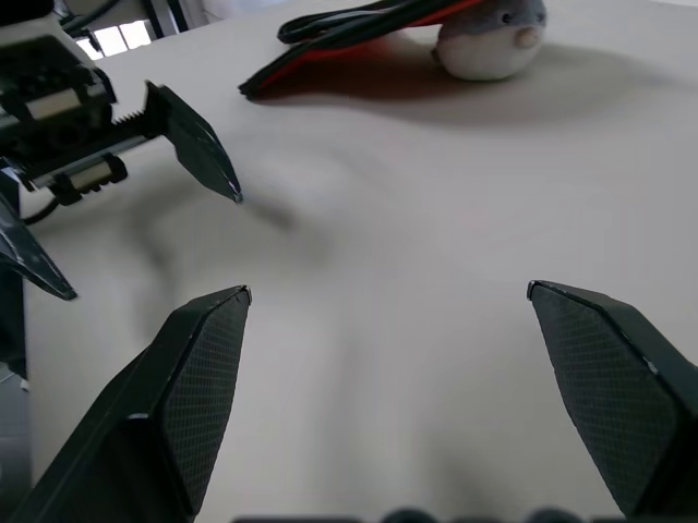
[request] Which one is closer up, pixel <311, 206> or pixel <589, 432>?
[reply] pixel <589, 432>
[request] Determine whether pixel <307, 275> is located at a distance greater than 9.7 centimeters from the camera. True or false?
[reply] true
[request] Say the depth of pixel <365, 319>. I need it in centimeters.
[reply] 18.8
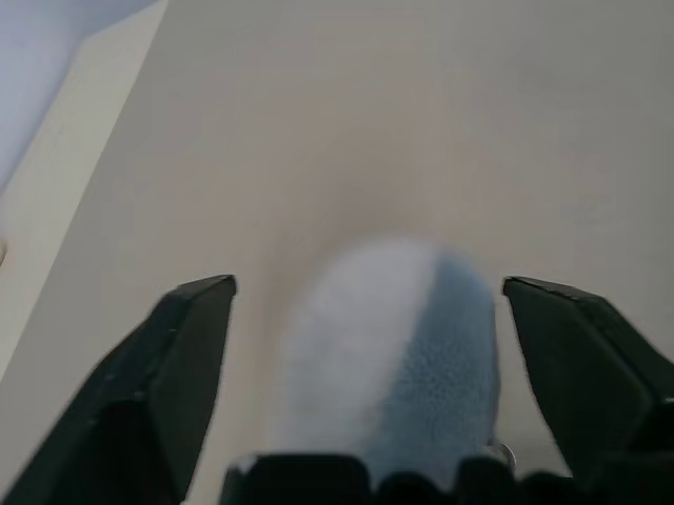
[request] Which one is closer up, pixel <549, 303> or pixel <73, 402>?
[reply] pixel <73, 402>
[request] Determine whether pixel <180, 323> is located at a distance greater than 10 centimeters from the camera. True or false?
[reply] false
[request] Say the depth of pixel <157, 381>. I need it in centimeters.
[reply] 6.2
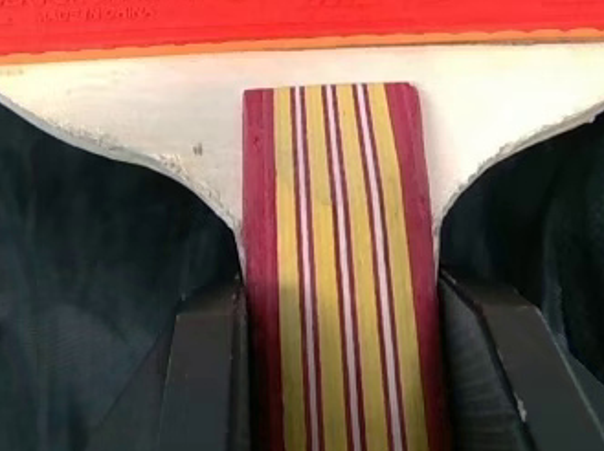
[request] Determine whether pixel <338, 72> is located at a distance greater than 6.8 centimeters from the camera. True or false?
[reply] true
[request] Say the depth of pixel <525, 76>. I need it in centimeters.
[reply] 10.9
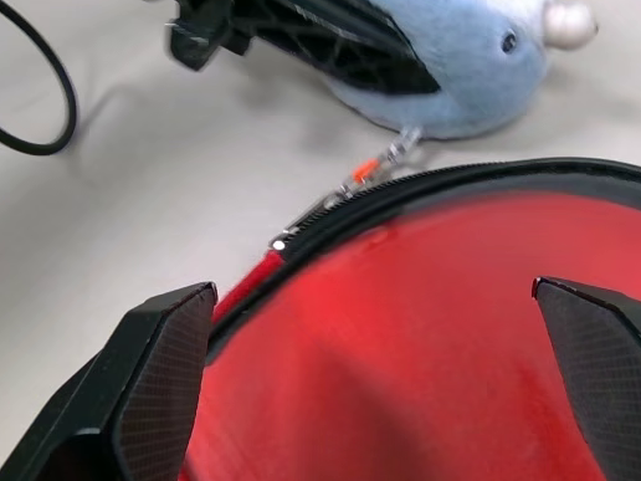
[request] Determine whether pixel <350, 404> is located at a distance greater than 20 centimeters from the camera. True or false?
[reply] false
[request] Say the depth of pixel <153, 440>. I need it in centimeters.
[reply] 6.9
